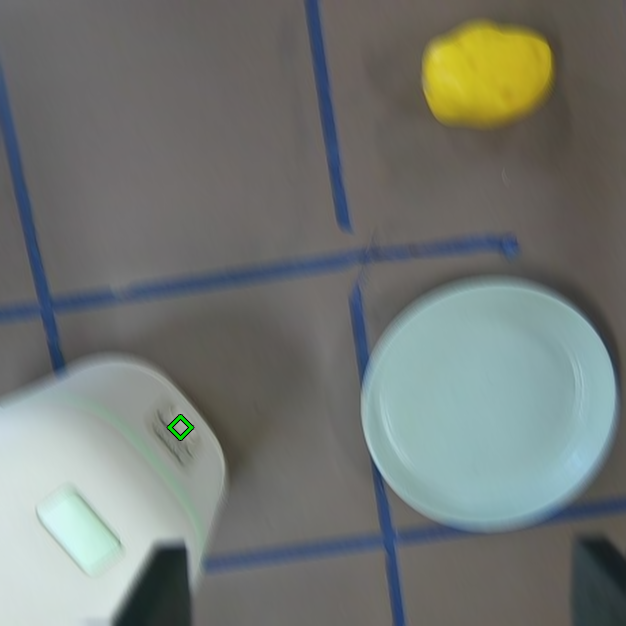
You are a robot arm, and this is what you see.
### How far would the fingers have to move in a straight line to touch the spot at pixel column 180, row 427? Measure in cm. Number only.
29.5

